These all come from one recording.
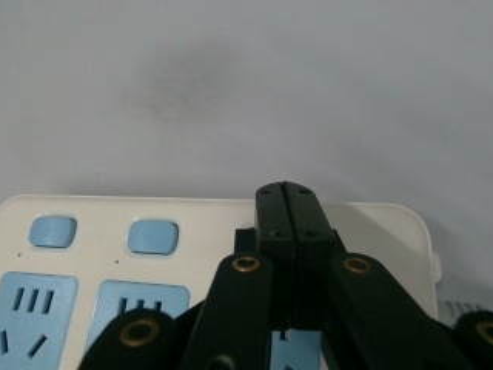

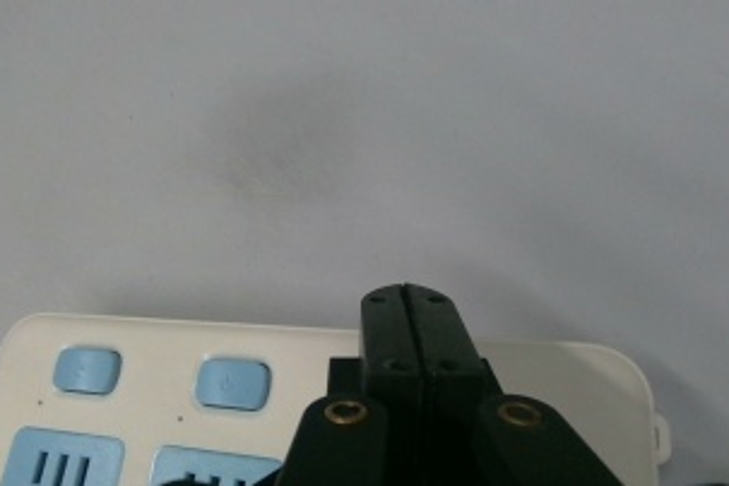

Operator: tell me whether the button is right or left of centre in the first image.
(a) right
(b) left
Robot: b
